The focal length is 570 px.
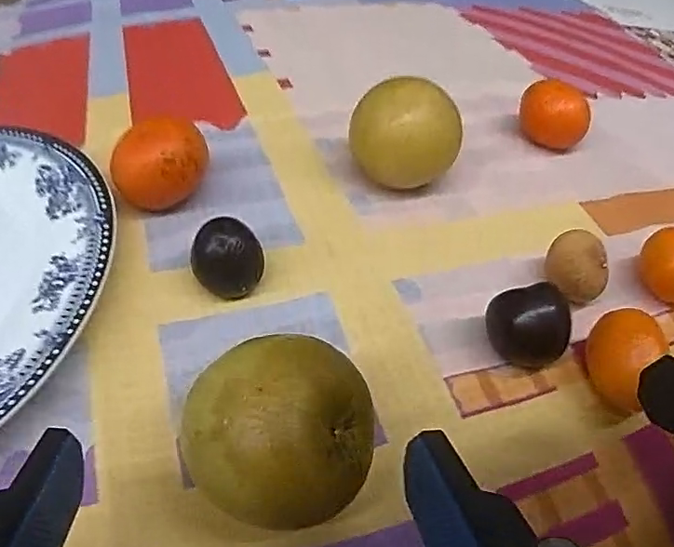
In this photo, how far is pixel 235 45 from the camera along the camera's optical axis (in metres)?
0.36

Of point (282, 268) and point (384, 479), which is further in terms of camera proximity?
point (282, 268)

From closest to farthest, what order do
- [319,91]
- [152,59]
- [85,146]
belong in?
[85,146], [319,91], [152,59]

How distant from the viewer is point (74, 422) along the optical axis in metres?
0.16

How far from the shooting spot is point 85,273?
182mm

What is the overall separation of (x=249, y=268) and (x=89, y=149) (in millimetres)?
130

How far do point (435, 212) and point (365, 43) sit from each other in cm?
19.0

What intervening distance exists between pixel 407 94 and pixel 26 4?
1.398 feet

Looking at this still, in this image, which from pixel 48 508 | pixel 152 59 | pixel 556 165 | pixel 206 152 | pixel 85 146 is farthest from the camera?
pixel 152 59

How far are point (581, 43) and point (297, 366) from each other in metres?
0.44

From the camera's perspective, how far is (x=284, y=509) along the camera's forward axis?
119 mm

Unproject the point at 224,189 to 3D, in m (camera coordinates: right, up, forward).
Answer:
(-0.048, 0.037, 0.242)

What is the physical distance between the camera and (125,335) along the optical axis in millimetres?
181

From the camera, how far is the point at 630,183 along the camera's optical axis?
10.99 inches

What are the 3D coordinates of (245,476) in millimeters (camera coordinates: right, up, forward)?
(-19, -43, 116)

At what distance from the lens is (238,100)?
30.1 centimetres

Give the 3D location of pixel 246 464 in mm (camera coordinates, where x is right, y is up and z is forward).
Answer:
(-18, -41, 115)

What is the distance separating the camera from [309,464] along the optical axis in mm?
118

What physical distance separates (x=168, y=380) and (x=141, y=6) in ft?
1.24

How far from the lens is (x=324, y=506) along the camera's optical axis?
4.85 inches

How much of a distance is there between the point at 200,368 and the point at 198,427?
0.06 metres

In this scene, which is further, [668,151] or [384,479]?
[668,151]

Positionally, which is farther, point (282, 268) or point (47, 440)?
point (282, 268)
